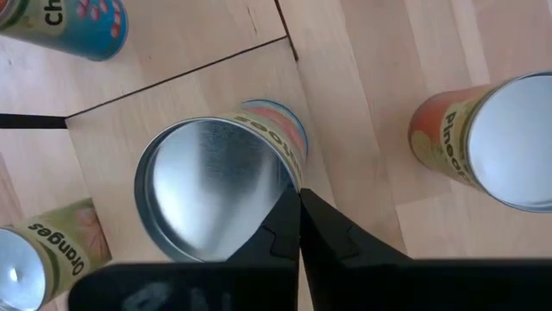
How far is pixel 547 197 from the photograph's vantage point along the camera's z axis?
0.440 feet

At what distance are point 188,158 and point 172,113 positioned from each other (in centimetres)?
10.8

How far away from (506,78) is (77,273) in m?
0.367

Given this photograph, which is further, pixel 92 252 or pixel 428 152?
pixel 92 252

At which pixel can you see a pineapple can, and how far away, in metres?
(483, 137), 0.136 metres

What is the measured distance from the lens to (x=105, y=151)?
23.0cm

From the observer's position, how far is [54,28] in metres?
0.199

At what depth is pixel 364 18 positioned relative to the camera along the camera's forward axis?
0.228 meters

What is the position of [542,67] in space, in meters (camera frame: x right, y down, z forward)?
(0.203, -0.066, 0.211)

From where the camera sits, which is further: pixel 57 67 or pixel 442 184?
pixel 57 67

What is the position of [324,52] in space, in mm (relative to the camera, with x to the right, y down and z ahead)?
(43, -87, 236)

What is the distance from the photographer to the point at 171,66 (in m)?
0.259

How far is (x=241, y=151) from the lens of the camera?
0.394ft

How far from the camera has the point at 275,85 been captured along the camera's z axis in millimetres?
200

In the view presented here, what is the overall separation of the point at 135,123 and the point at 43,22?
0.088 m

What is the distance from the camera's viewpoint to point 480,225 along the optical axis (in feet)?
0.758

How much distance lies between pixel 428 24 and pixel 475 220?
0.165m

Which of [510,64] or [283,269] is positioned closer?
[283,269]
